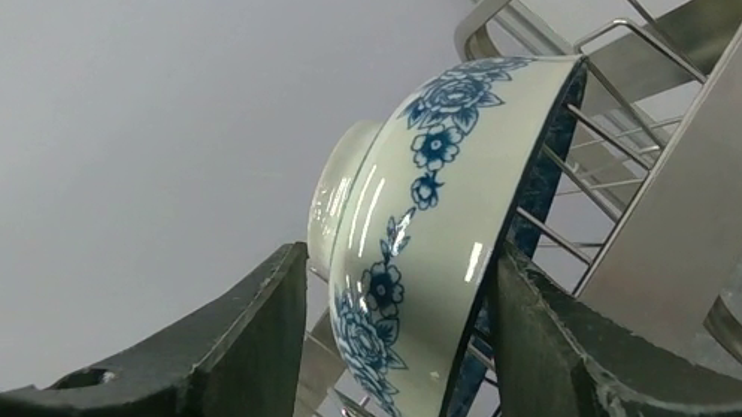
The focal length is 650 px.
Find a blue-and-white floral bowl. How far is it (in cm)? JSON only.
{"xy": [435, 172], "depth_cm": 14.5}
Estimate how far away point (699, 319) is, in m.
0.160
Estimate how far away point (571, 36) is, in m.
0.739
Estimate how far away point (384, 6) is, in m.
0.758
